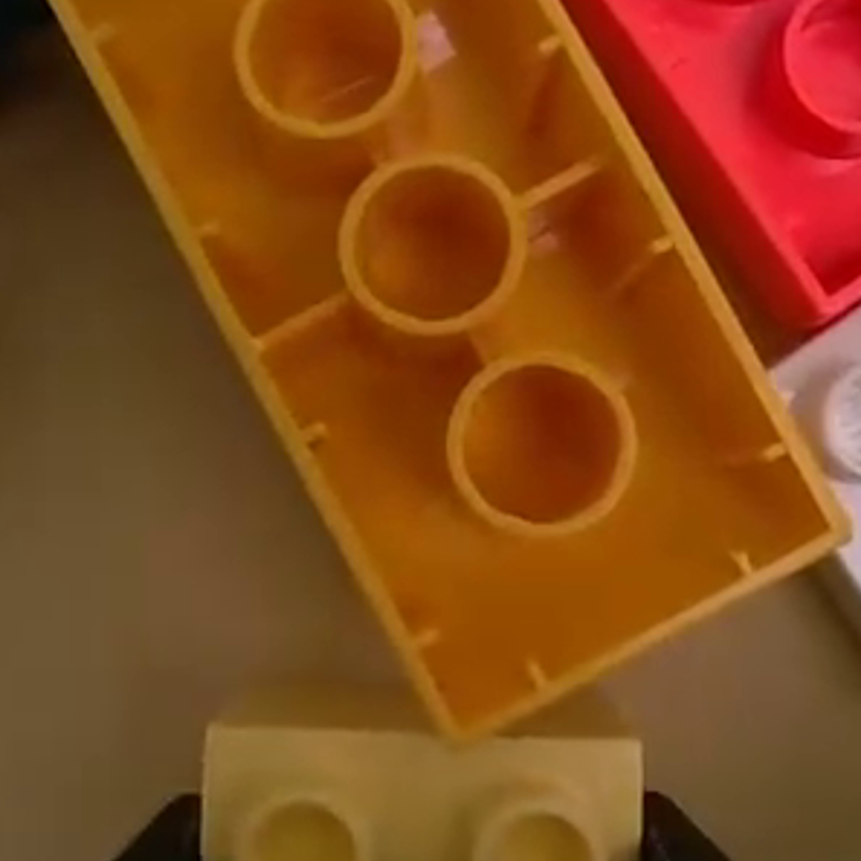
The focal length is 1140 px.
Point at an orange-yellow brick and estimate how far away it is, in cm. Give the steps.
Pixel: (450, 271)
Edges: (240, 356), (632, 142)
Apparent size = √((632 − 240)² + (356 − 142)²) = 447 px
Actual size ≈ 3.1 cm
Distance from the camera = focal length × actual size / apparent size = 1140 × 3.1 / 447 = 7.9 cm
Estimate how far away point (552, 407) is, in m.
0.08
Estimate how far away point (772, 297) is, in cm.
9.6
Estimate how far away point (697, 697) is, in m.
0.10
